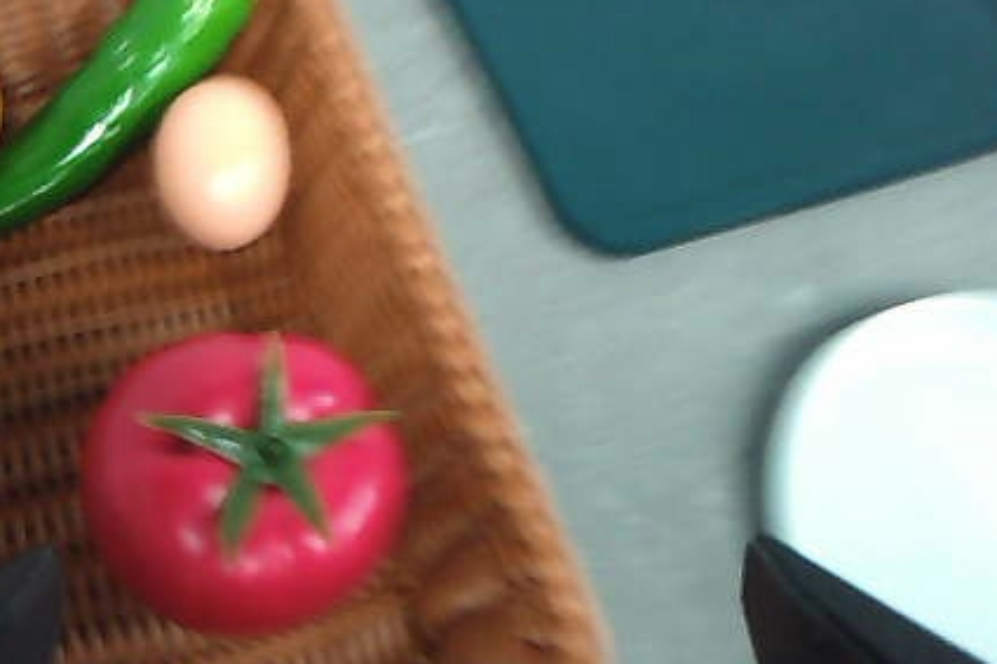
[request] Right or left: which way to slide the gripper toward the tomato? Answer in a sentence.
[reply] The tomato lies to the gripper's left.
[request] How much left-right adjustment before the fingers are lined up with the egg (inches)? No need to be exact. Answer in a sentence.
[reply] The horizontal offset in the image from the tool tip to the egg is 2 inches to the left.
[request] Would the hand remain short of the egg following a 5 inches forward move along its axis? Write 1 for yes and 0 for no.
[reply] 1
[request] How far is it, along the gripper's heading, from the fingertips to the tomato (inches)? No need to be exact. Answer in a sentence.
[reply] The forward distance from the fingertips along the tool axis to the tomato is 5 inches.
